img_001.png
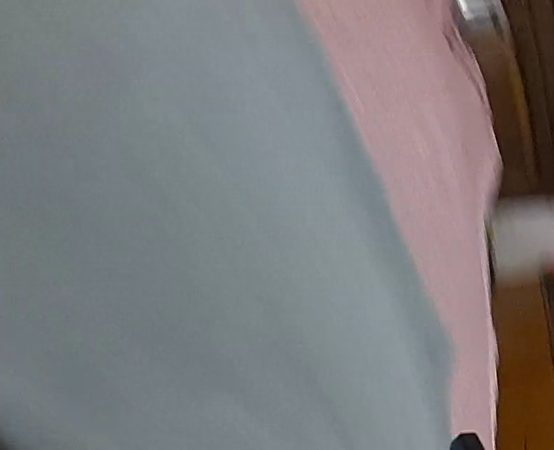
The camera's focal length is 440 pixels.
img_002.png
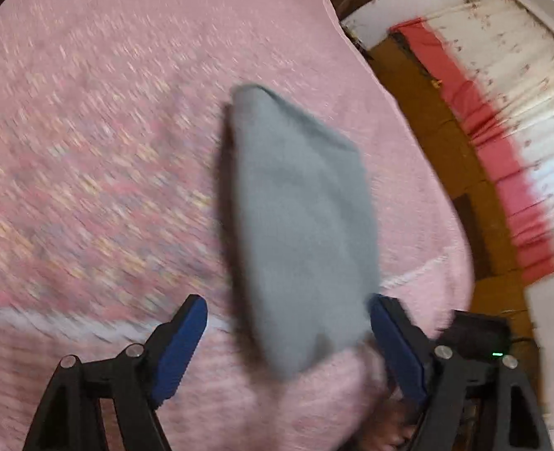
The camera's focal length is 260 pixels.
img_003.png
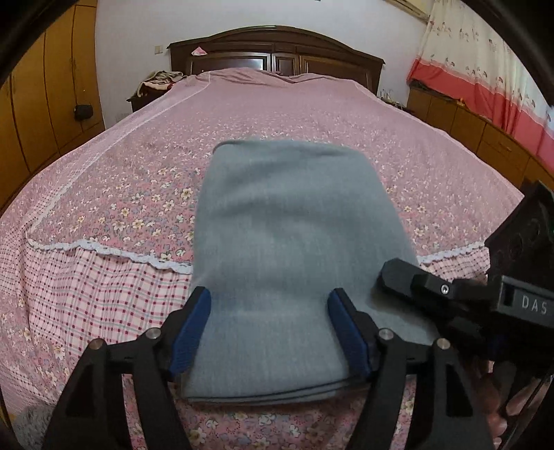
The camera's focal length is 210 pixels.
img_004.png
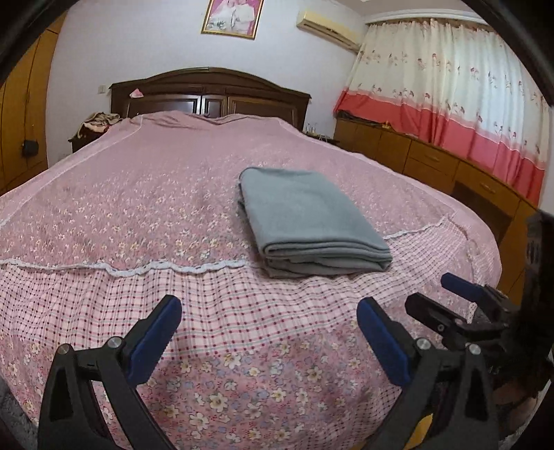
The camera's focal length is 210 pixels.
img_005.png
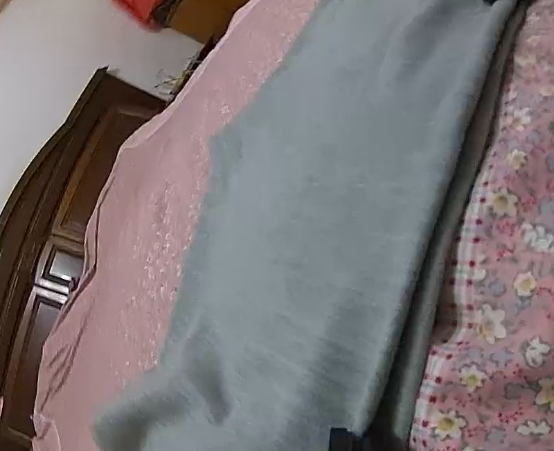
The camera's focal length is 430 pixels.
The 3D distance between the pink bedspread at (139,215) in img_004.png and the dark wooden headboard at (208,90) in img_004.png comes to 1.90 m.
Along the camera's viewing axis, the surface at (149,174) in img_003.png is 0.22 m out.
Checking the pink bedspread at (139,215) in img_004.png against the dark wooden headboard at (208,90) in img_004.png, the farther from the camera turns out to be the dark wooden headboard.
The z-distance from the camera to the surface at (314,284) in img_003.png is 0.12 m.
